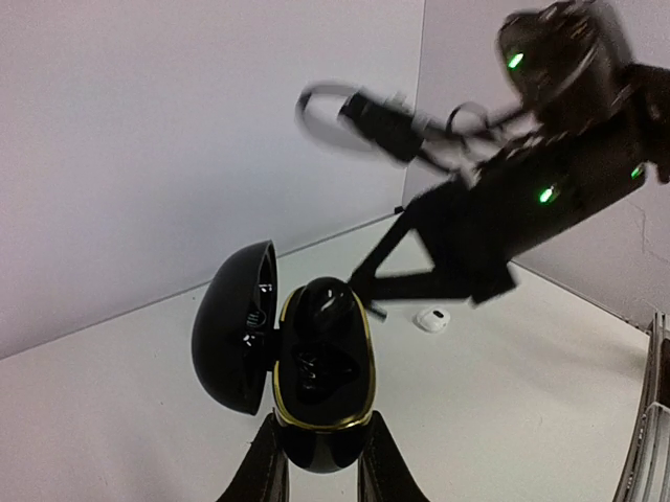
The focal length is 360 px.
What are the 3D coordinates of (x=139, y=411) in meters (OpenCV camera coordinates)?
(-0.233, 0.210, 0.373)

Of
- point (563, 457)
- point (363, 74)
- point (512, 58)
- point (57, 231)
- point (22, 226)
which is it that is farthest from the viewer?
point (363, 74)

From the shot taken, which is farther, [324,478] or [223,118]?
[223,118]

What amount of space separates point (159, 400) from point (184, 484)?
128 millimetres

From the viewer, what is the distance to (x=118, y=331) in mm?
494

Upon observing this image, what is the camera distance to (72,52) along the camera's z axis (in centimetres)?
33.7

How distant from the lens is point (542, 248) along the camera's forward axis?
2.382 ft

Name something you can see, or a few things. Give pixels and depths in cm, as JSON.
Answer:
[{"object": "open charging case", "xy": [326, 366], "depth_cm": 8.3}]

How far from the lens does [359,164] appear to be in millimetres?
817

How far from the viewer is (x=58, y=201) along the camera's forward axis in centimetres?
40.8

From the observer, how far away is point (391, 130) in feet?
0.67

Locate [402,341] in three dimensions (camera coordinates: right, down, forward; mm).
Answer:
(119, 148, 525)

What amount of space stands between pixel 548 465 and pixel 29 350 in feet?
2.50

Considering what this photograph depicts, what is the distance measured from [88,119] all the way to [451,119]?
776 millimetres

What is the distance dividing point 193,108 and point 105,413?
1.487ft

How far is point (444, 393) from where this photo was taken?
0.43 meters

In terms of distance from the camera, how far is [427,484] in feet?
1.04

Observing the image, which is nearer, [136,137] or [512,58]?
[512,58]
